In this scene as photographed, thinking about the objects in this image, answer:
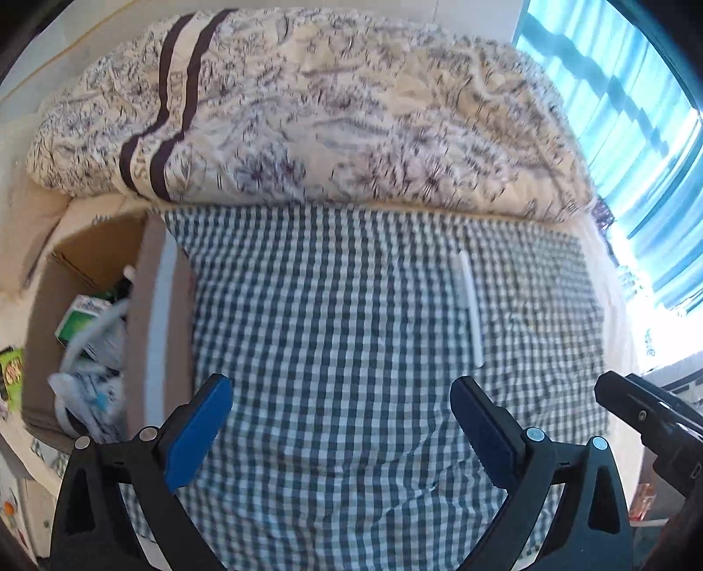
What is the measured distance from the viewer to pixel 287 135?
37.8 centimetres

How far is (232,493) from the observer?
9.67 inches

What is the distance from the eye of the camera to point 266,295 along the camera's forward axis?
364 millimetres

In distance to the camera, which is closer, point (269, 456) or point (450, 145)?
point (269, 456)

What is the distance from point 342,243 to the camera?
0.40 meters

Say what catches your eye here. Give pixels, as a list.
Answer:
- box (145, 316)

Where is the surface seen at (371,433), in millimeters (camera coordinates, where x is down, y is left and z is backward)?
(164, -30, -291)

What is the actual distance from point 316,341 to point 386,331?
9.0cm

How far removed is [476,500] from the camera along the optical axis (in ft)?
0.79

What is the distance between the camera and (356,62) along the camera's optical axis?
38.5cm

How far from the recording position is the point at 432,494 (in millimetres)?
256

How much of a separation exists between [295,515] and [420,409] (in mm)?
206

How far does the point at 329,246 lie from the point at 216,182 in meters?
0.21

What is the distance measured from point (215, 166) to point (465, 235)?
419 millimetres

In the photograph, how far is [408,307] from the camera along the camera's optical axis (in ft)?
1.16

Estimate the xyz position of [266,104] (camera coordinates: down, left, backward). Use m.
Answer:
(-0.355, 0.149, -0.394)

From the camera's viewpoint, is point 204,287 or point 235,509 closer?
point 235,509
